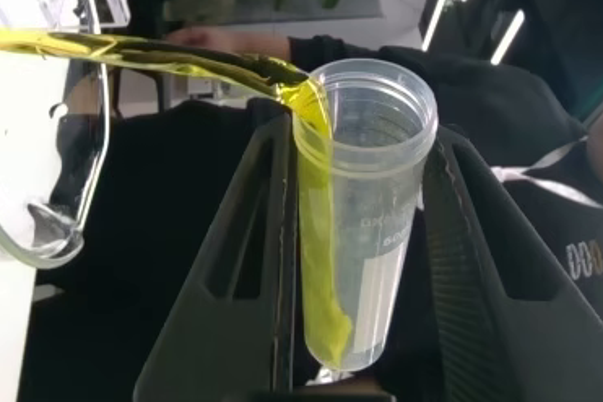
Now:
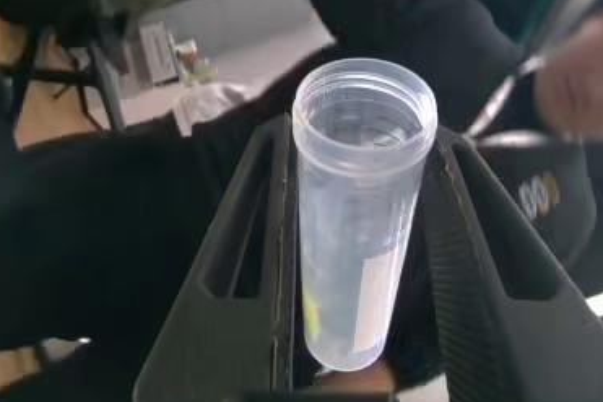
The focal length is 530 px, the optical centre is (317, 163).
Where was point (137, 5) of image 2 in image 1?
[193, 18]
